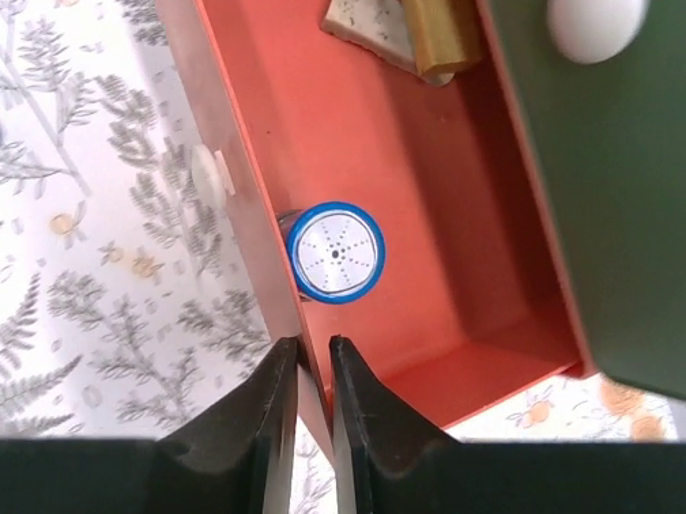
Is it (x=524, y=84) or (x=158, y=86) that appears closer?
(x=524, y=84)

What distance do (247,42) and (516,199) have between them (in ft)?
0.413

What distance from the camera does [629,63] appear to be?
11.4 centimetres

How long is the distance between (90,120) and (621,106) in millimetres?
226

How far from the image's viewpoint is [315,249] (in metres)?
0.150

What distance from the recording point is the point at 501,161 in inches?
9.04

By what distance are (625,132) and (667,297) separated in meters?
0.039

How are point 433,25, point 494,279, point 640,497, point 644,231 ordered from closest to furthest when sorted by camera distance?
1. point 640,497
2. point 644,231
3. point 433,25
4. point 494,279

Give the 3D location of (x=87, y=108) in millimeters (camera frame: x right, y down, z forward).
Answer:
(-122, -71, 251)

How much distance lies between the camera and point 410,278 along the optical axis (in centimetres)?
21.7

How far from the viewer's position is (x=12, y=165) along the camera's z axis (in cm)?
24.0

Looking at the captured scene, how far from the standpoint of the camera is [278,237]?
0.431 feet

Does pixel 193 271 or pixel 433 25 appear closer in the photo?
pixel 433 25

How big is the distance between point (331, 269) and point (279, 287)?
16 mm

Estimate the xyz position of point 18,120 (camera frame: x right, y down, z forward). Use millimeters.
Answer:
(-150, -63, 241)

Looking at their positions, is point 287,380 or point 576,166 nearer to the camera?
point 287,380

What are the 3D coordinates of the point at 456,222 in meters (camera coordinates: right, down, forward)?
(0.046, -0.014, 0.223)

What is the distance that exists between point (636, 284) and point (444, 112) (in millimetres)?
116

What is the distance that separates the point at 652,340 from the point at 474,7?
0.437ft

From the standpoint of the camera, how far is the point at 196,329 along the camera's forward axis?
0.264 meters

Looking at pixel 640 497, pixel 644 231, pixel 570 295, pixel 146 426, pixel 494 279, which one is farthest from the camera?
pixel 146 426

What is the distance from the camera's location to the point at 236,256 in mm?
272

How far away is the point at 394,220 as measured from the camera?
21.6 centimetres
